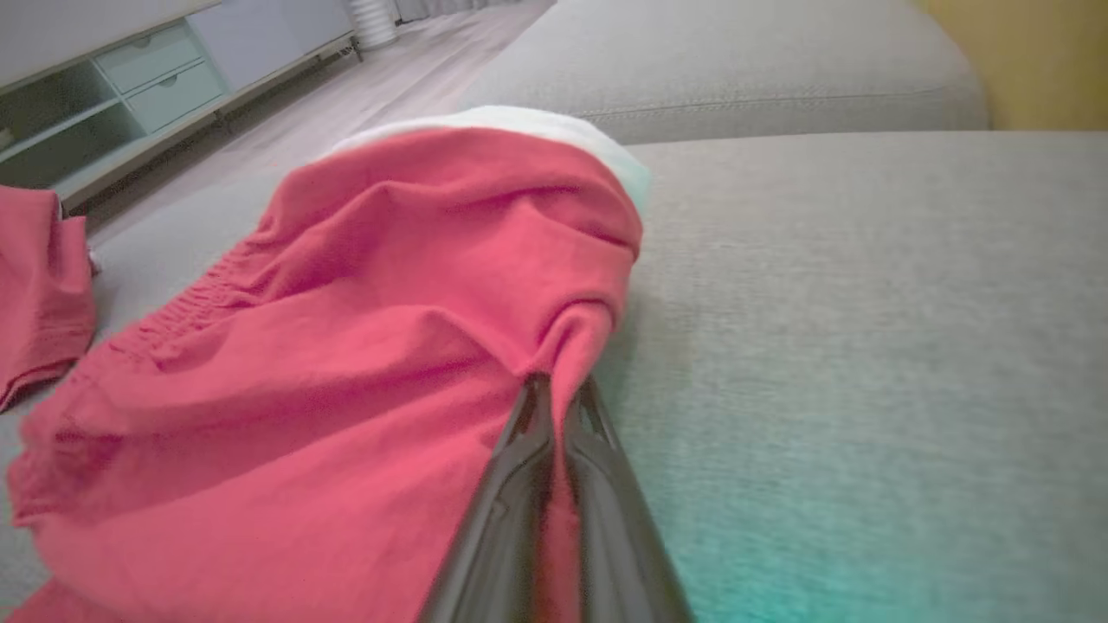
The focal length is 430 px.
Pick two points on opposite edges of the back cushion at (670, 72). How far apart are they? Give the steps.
Real size: about 49.2 cm
Edge pixels: (483, 72), (975, 72)
Size in pixels = 975 - 483 = 492 px
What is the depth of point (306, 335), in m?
0.12
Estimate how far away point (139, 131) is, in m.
1.61
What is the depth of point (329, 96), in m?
2.12
